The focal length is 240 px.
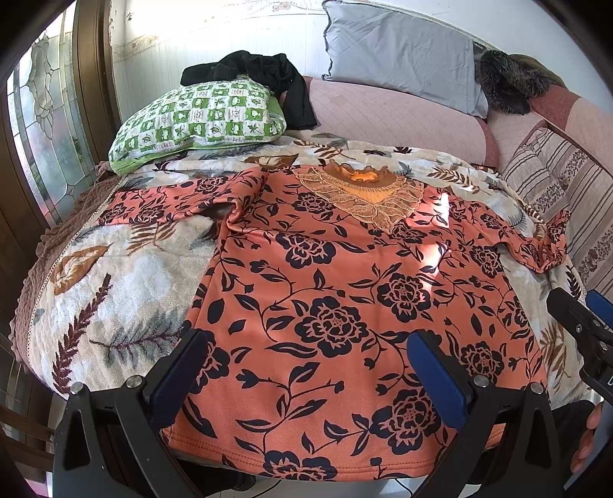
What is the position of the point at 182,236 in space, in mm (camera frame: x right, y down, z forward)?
(-194, -43, 334)

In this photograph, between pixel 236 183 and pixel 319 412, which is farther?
pixel 236 183

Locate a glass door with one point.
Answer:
(42,126)

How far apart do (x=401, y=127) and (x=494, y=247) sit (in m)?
0.456

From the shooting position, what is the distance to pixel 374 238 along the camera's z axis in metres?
0.350

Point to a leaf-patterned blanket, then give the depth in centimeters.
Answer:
(115, 291), 25.3 centimeters

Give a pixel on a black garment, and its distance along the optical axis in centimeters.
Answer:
[264, 77], 53.6 centimeters

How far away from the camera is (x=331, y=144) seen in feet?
1.986

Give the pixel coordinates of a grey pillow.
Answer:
[402,54]

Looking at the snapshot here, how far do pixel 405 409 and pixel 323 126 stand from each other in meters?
0.689

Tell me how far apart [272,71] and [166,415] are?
31.07 inches

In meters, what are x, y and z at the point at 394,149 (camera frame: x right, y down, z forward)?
(0.266, -0.341, 0.609)

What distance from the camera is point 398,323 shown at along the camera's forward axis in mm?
245

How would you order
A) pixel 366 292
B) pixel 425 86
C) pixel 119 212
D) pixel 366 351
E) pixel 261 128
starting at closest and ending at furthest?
1. pixel 366 351
2. pixel 366 292
3. pixel 119 212
4. pixel 261 128
5. pixel 425 86

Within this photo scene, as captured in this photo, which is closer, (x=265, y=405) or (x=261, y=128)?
(x=265, y=405)

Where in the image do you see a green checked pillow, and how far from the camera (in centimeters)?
(199, 119), 45.3 centimeters

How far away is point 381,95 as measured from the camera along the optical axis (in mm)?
576

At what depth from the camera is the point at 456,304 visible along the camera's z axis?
0.264m

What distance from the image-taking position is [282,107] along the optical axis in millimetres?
596

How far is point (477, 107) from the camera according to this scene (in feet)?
1.898

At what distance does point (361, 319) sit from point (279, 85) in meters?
0.705

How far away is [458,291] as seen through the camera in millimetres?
279
